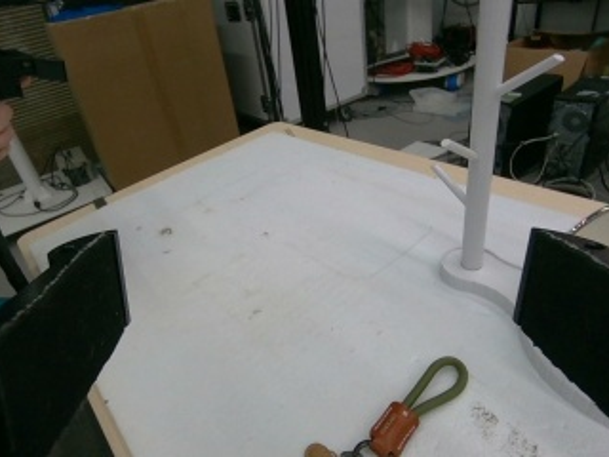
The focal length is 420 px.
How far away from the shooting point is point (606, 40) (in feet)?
6.678

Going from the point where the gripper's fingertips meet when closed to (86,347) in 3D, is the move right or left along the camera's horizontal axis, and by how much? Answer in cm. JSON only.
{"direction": "left", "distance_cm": 4.1}

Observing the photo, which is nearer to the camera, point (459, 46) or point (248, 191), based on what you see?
point (248, 191)

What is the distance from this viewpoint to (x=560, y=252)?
0.076 metres

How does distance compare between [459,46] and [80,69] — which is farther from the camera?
[459,46]

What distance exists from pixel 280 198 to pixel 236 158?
0.201 metres

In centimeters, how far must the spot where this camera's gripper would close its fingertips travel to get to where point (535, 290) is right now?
5.3

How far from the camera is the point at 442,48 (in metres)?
2.909

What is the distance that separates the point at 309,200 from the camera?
0.610 metres

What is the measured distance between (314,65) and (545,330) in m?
1.593

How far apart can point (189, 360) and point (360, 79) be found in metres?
2.667

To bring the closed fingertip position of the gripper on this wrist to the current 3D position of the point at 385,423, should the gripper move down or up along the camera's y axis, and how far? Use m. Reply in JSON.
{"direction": "down", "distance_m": 0.134}

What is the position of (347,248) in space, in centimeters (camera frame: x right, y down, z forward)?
(5.0, 2.4, 50.2)

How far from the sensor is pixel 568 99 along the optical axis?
156.4cm

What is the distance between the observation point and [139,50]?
1.794 m

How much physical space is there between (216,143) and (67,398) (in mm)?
2225

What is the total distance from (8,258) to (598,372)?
28.10 inches

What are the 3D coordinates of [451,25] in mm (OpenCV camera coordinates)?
(1075, -1488, 3098)

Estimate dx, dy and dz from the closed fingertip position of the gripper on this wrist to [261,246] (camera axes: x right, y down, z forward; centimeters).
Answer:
(-5.7, 1.7, 41.9)

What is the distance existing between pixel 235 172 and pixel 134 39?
1.411 metres

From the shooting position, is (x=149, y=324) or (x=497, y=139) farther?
(x=497, y=139)

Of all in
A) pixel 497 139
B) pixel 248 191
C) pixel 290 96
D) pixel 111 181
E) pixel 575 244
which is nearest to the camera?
pixel 575 244

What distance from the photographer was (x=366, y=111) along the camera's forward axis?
108.43 inches

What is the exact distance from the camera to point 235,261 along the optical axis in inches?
20.11

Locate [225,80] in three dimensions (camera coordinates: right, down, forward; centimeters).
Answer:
(-40.6, -75.5, 208.8)

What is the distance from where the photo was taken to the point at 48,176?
234.5cm

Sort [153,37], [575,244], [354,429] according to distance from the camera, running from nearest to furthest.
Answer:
[575,244] < [354,429] < [153,37]
